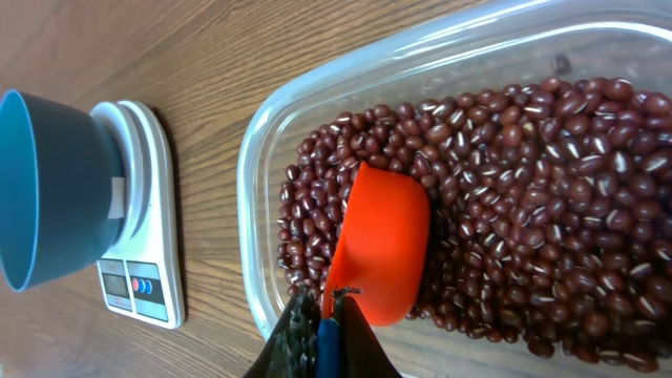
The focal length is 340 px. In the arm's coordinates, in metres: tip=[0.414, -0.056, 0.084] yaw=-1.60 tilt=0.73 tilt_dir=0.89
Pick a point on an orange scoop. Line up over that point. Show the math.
Orange scoop: at (379, 258)
Going straight down, the gripper lands at: (378, 288)
Error right in the image: about 0.000 m
Error up in the image: about 0.011 m
Image right, in the arm's axes = (cos(yaw), sin(yaw)) = (cos(-1.60), sin(-1.60)) = (-0.029, -1.000)
Image up, in the arm's axes = (-sin(yaw), cos(yaw)) = (1.000, -0.029)
Move = error right * image right + error up * image up = 0.000 * (-0.029, -1.000) + 0.011 * (1.000, -0.029) = (0.011, 0.000) m
Goal = tip + move = (0.414, -0.056) + (0.011, 0.000) = (0.425, -0.056) m
Distance to move = sqrt(0.011^2 + 0.000^2) = 0.011 m
Lined up already (within 0.02 m)? 0.011 < 0.02, so yes
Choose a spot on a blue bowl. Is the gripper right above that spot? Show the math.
Blue bowl: at (61, 171)
Going straight down, the gripper lands at: (378, 288)
Error right in the image: about -0.248 m
Error up in the image: about 0.045 m
Image right, in the arm's axes = (cos(yaw), sin(yaw)) = (cos(-1.60), sin(-1.60)) = (-0.029, -1.000)
Image up, in the arm's axes = (-sin(yaw), cos(yaw)) = (1.000, -0.029)
Move = error right * image right + error up * image up = -0.248 * (-0.029, -1.000) + 0.045 * (1.000, -0.029) = (0.052, 0.247) m
Goal = tip + move = (0.414, -0.056) + (0.052, 0.247) = (0.466, 0.191) m
Distance to move = sqrt(0.052^2 + 0.247^2) = 0.252 m
Lined up (within 0.02 m)? 0.252 >= 0.02, so no
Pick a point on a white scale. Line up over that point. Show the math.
White scale: at (139, 266)
Going straight down, the gripper lands at: (378, 288)
Error right in the image: about -0.285 m
Error up in the image: about -0.043 m (as if seen from straight overhead; perspective puts the point's pixel above the landing spot)
Image right, in the arm's axes = (cos(yaw), sin(yaw)) = (cos(-1.60), sin(-1.60)) = (-0.029, -1.000)
Image up, in the arm's axes = (-sin(yaw), cos(yaw)) = (1.000, -0.029)
Move = error right * image right + error up * image up = -0.285 * (-0.029, -1.000) + (-0.043) * (1.000, -0.029) = (-0.035, 0.286) m
Goal = tip + move = (0.414, -0.056) + (-0.035, 0.286) = (0.379, 0.230) m
Distance to move = sqrt((-0.035)^2 + 0.286^2) = 0.288 m
Lined up already (within 0.02 m)? 0.288 >= 0.02, so no
